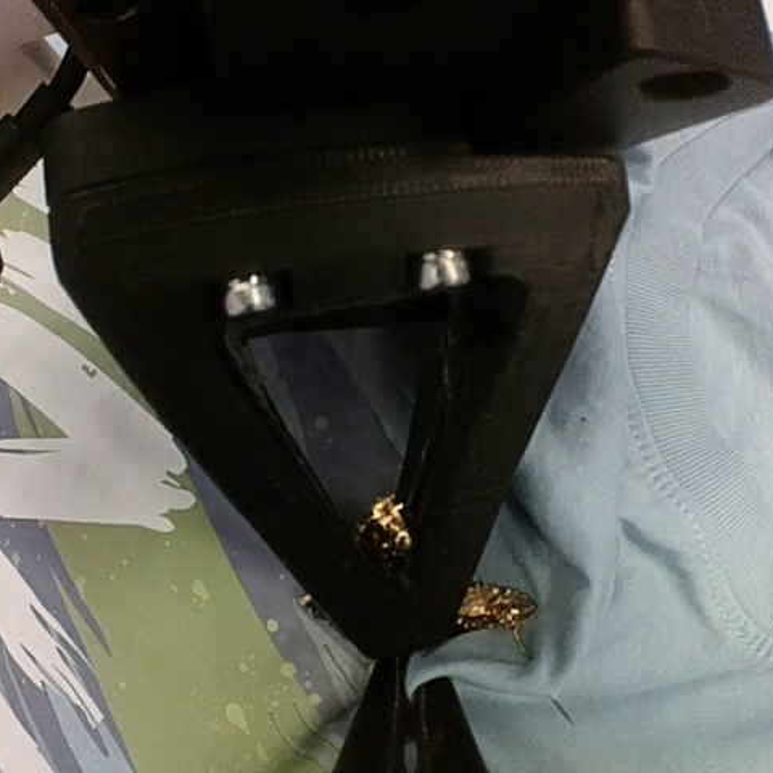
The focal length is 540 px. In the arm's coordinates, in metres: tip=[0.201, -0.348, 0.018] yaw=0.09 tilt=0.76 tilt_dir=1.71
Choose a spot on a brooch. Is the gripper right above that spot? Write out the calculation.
Brooch: at (493, 607)
Going straight down, the gripper lands at: (413, 673)
Gap right in the picture ~ 0.016 m
Gap up in the picture ~ 0.013 m
Picture right, in the arm's axes = (cos(yaw), sin(yaw)) = (cos(0.09), sin(0.09)) = (0.996, 0.090)
Picture up, in the arm's axes = (-sin(yaw), cos(yaw)) = (-0.090, 0.996)
Move = gap right * picture right + gap up * picture up = 0.016 * (0.996, 0.090) + 0.013 * (-0.090, 0.996) = (0.015, 0.014) m
Goal = tip + move = (0.201, -0.348) + (0.015, 0.014) = (0.216, -0.334) m
Length of the move = sqrt(0.015**2 + 0.014**2) = 0.021 m
Lined up (within 0.02 m)? 0.021 >= 0.02, so no
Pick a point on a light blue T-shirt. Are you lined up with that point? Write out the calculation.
Light blue T-shirt: at (719, 403)
Going straight down, the gripper lands at: (413, 673)
Gap right in the picture ~ 0.072 m
Gap up in the picture ~ 0.053 m
Picture right, in the arm's axes = (cos(yaw), sin(yaw)) = (cos(0.09), sin(0.09)) = (0.996, 0.090)
Picture up, in the arm's axes = (-sin(yaw), cos(yaw)) = (-0.090, 0.996)
Move = gap right * picture right + gap up * picture up = 0.072 * (0.996, 0.090) + 0.053 * (-0.090, 0.996) = (0.067, 0.059) m
Goal = tip + move = (0.201, -0.348) + (0.067, 0.059) = (0.268, -0.289) m
Length of the move = sqrt(0.067**2 + 0.059**2) = 0.089 m
Lined up (within 0.02 m)? 0.089 >= 0.02, so no
